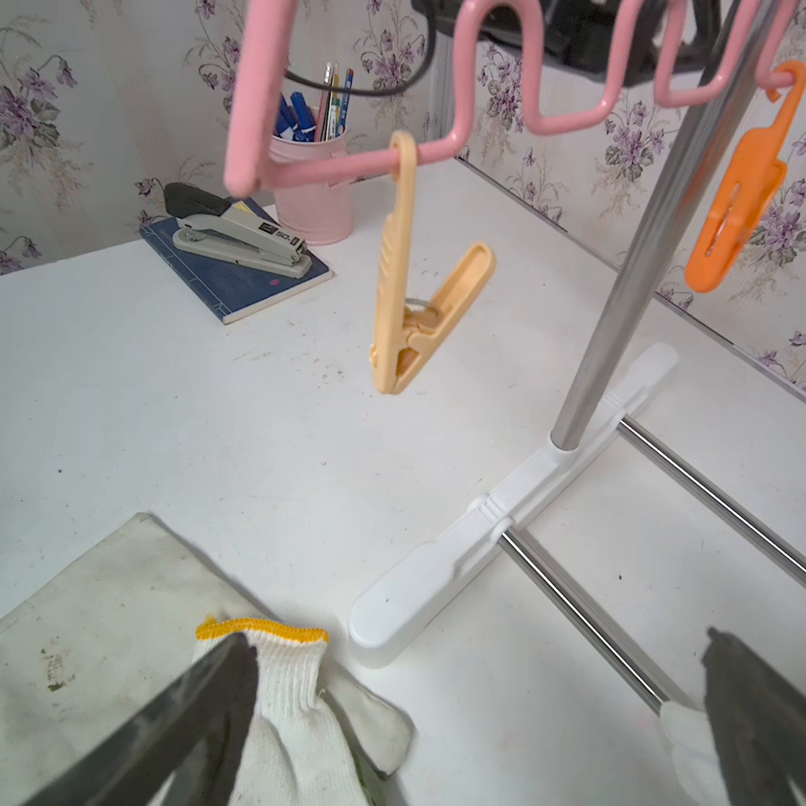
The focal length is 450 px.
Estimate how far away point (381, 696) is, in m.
0.28
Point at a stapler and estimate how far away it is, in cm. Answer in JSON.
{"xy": [222, 230], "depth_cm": 48.0}
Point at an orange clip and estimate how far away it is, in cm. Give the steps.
Location: (755, 174)
Endpoints: (728, 167), (776, 190)
Size in pixels = √((776 - 728)² + (190 - 167)²) = 53 px
Actual size ≈ 2.1 cm
Depth = focal length · actual size / size in pixels = 450 · 2.1 / 53 = 17.8 cm
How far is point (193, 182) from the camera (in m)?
0.59
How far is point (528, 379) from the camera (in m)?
0.47
